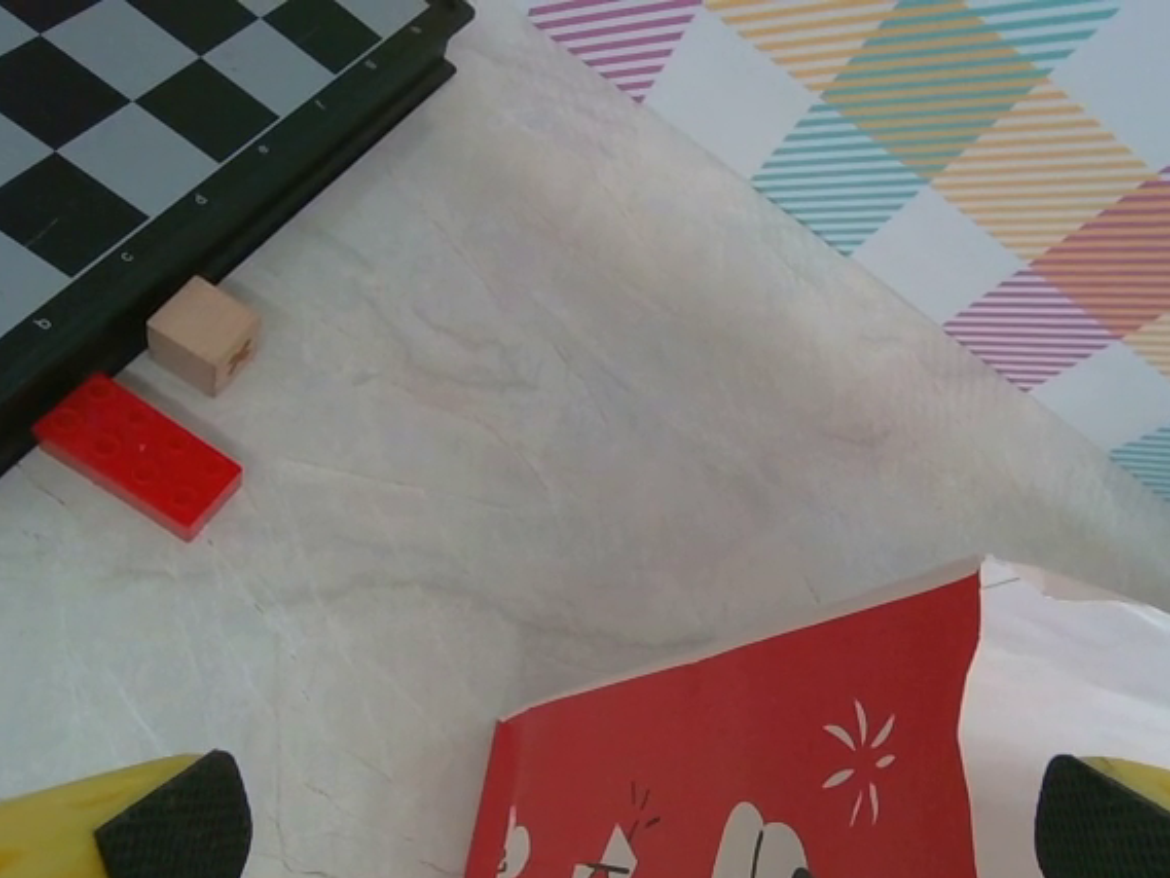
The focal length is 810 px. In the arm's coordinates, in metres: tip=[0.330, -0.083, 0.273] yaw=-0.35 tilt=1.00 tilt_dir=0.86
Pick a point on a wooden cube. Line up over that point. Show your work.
Wooden cube: at (206, 336)
Spot straight below the gripper: (308, 858)
Offset right in the picture ≈ -0.073 m
Offset up in the picture ≈ 0.186 m
Picture right, in the arm's axes = (cos(yaw), sin(yaw)) = (cos(-0.35), sin(-0.35)) = (0.939, -0.343)
Picture up, in the arm's axes = (-sin(yaw), cos(yaw)) = (0.343, 0.939)
Move = offset right × picture right + offset up × picture up = -0.073 × (0.939, -0.343) + 0.186 × (0.343, 0.939) = (-0.005, 0.200) m
Target = tip + move = (0.330, -0.083) + (-0.005, 0.200) = (0.325, 0.117) m
Length of the move = √((-0.005)² + 0.200²) = 0.200 m
Lined up to begin with (within 0.02 m)? 0.200 ≥ 0.02, so no
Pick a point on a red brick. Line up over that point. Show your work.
Red brick: at (140, 455)
Spot straight below the gripper: (308, 858)
Offset right in the picture ≈ -0.085 m
Offset up in the picture ≈ 0.136 m
Picture right, in the arm's axes = (cos(yaw), sin(yaw)) = (cos(-0.35), sin(-0.35)) = (0.939, -0.343)
Picture up, in the arm's axes = (-sin(yaw), cos(yaw)) = (0.343, 0.939)
Move = offset right × picture right + offset up × picture up = -0.085 × (0.939, -0.343) + 0.136 × (0.343, 0.939) = (-0.033, 0.157) m
Target = tip + move = (0.330, -0.083) + (-0.033, 0.157) = (0.297, 0.074) m
Length of the move = √((-0.033)² + 0.157²) = 0.160 m
Lined up to begin with (within 0.02 m)? 0.160 ≥ 0.02, so no
